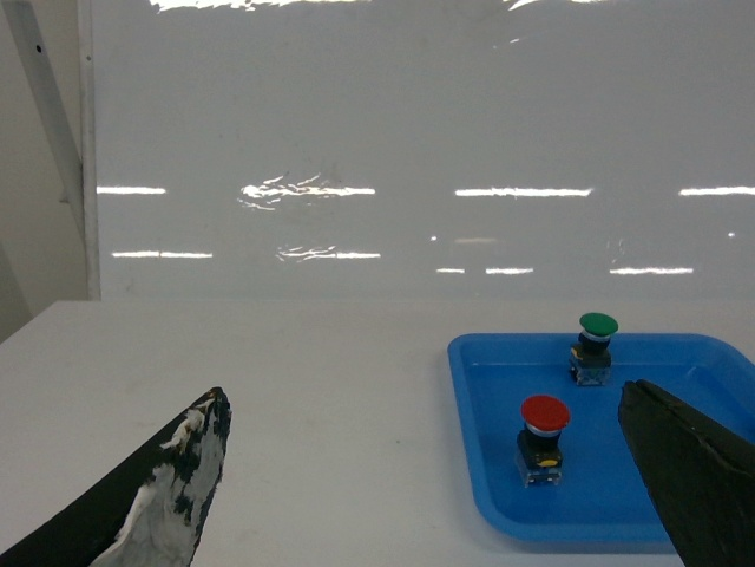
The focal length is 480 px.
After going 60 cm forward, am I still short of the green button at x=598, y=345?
No.
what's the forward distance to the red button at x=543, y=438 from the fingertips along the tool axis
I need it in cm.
18.5 cm from the fingertips.
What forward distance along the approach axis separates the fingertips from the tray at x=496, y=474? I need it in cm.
It's 19.7 cm.
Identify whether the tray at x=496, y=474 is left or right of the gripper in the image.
Easy: right.
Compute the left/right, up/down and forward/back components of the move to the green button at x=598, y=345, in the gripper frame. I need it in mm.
You'd move 214 mm to the right, 225 mm down and 316 mm forward.
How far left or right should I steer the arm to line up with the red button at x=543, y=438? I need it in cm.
Something like 11.6 cm to the right.
